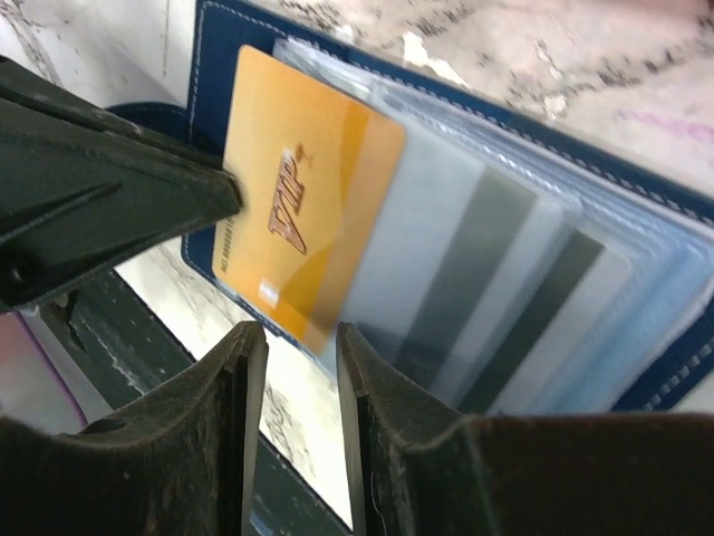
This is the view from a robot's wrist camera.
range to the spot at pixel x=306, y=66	130 mm
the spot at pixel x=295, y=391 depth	196 mm
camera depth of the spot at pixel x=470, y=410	130 mm
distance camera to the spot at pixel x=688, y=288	94 mm
